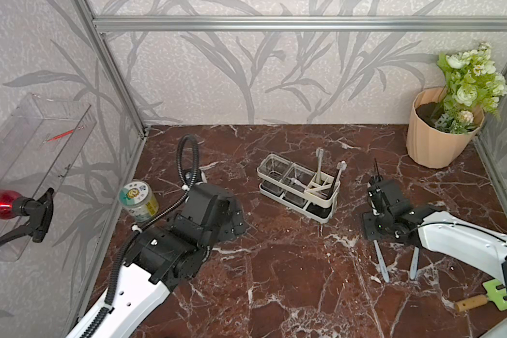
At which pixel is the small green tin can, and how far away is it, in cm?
(137, 198), 95.1 cm
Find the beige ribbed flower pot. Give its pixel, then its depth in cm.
(429, 145), 102.5 cm
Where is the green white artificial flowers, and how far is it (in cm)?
(475, 90), 93.4 cm
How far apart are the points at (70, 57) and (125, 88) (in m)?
0.215
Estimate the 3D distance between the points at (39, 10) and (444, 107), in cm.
105.0
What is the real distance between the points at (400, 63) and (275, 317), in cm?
79.9
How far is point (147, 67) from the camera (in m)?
1.086
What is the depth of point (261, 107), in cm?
121.3
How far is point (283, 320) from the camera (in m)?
0.835
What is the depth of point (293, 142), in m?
1.192
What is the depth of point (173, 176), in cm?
111.4
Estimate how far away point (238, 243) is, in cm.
95.6
